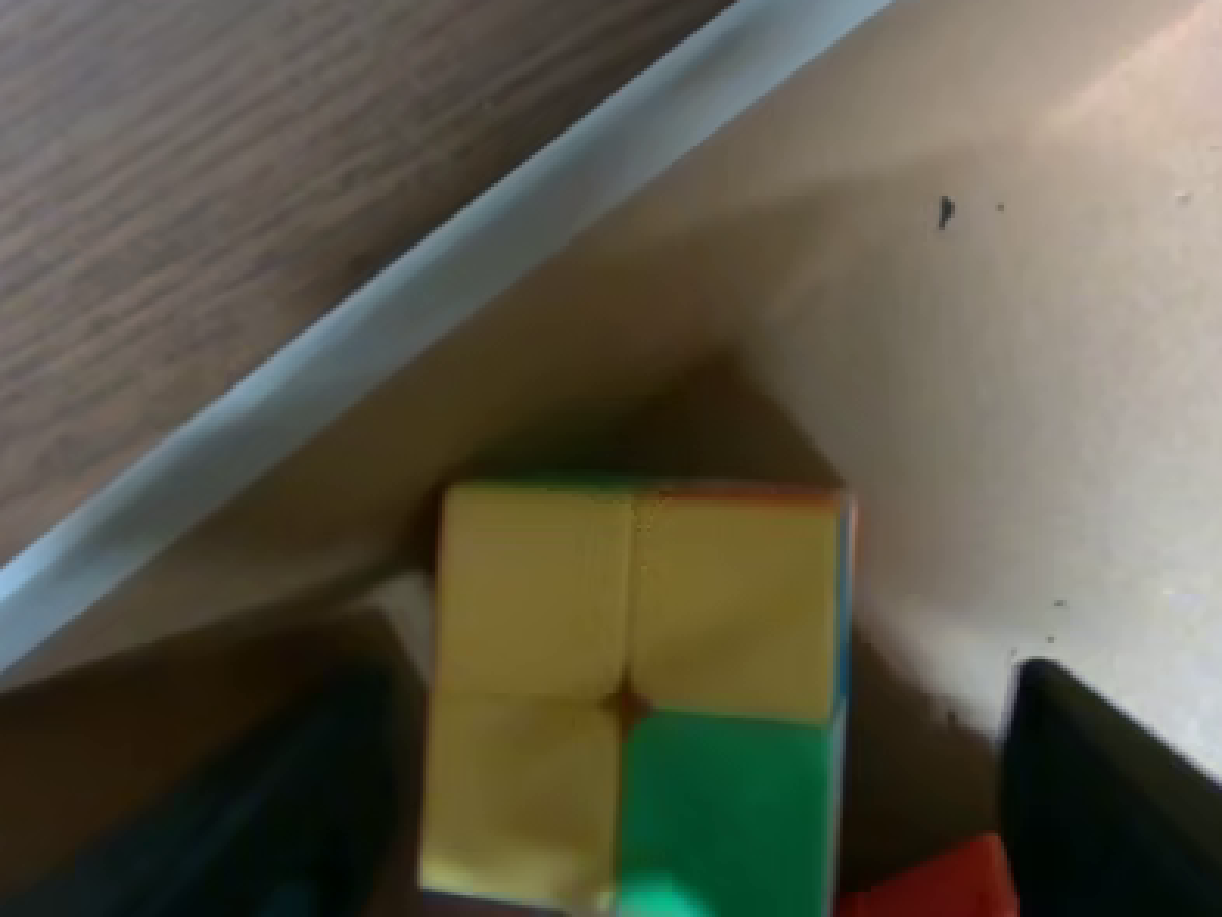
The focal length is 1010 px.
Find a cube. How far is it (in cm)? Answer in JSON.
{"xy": [523, 763], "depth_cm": 11.6}
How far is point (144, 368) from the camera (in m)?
0.19
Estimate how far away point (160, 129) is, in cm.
19.7
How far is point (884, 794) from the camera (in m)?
0.16
